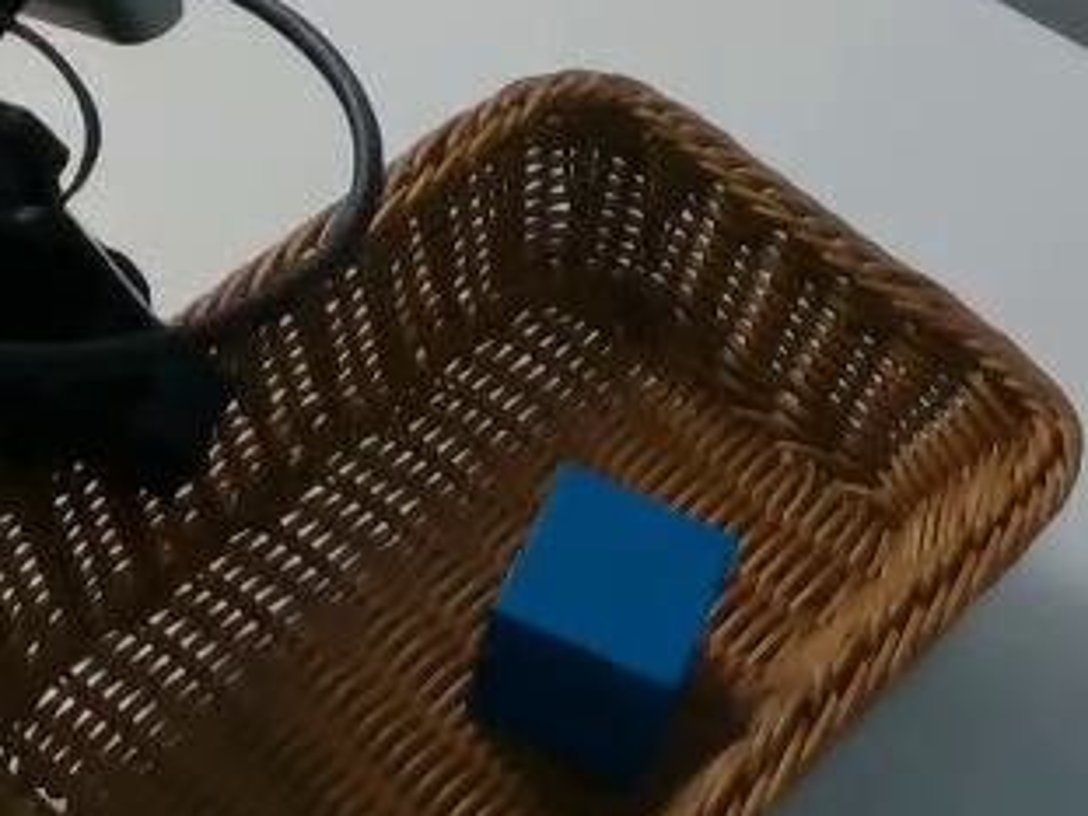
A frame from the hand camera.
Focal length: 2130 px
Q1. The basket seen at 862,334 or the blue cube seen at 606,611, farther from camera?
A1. Farther: the basket

